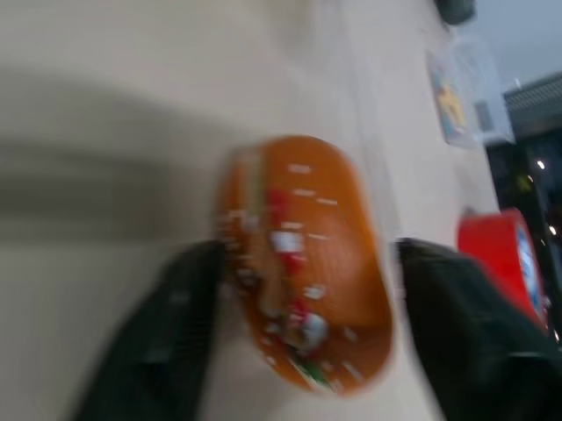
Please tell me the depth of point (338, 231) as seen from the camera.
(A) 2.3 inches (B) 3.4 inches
B
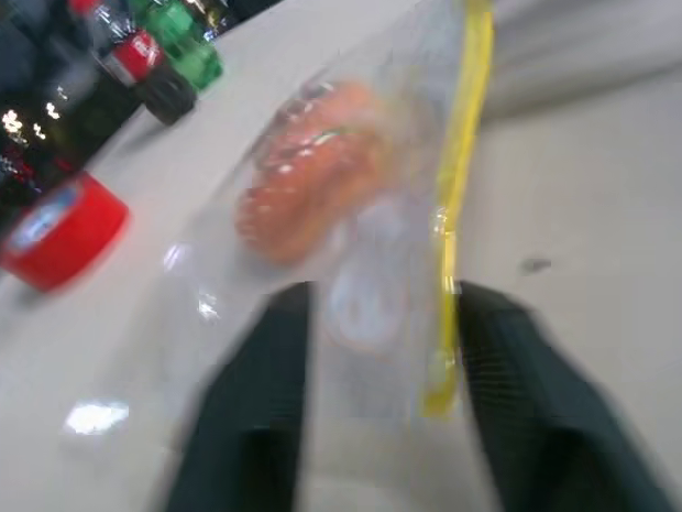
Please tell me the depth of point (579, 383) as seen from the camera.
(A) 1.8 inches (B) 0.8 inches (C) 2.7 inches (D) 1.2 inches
C
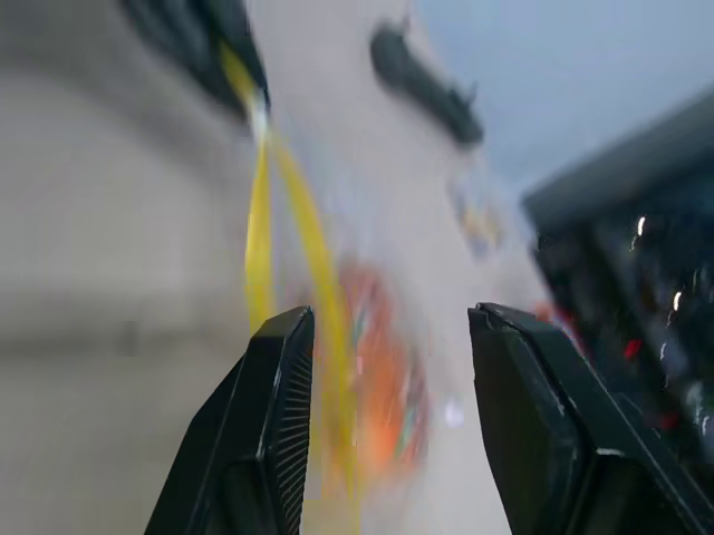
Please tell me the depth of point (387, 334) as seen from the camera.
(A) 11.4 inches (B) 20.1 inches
A
